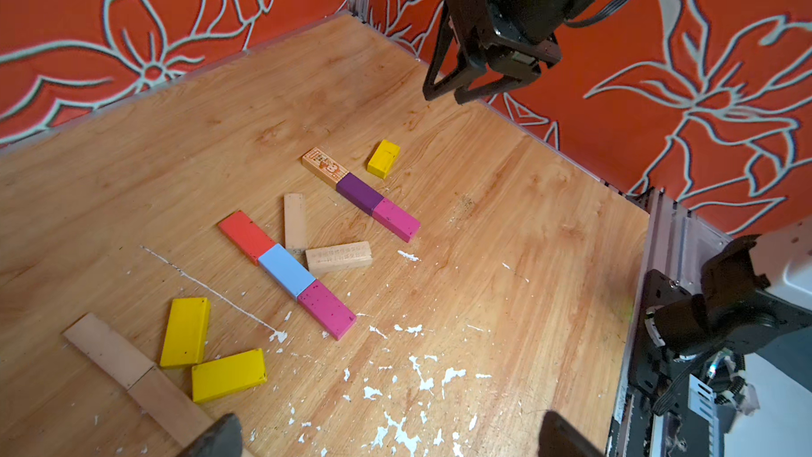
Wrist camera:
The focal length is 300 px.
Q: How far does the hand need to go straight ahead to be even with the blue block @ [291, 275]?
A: 218 millimetres
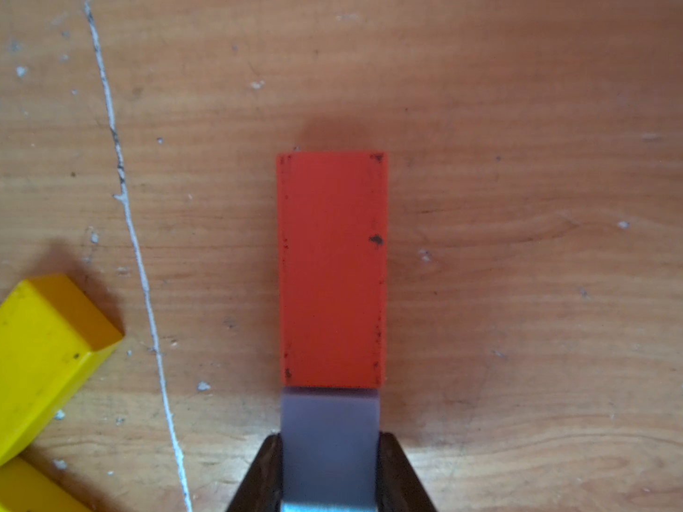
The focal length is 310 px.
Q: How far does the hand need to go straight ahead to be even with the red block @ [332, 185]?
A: 20 millimetres
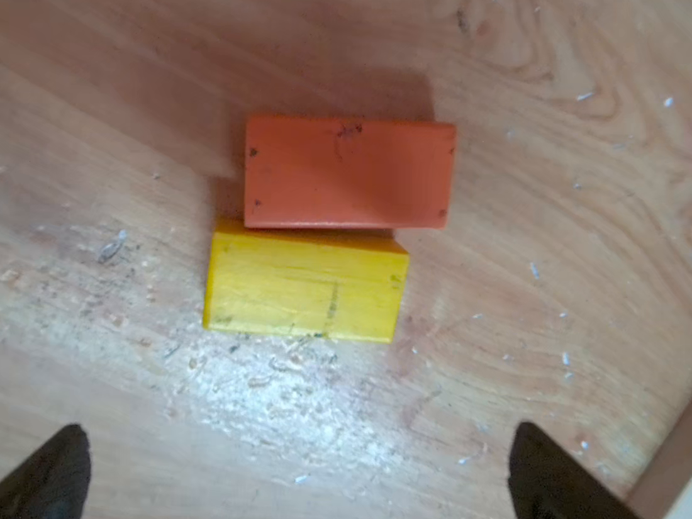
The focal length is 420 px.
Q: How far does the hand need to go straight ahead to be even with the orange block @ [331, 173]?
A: 48 millimetres
